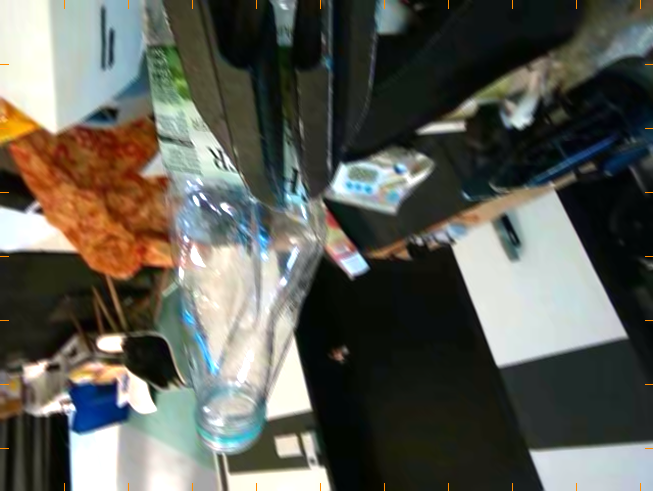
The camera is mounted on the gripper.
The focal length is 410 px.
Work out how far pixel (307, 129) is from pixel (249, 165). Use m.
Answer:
0.016 metres.
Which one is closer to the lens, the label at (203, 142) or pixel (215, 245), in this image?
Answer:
The label at (203, 142).
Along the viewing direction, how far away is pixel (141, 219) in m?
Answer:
0.312 metres.
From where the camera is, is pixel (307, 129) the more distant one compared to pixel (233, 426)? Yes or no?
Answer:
No.
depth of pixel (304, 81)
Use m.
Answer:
0.068 metres.
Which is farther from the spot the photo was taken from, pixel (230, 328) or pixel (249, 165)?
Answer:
Pixel (230, 328).
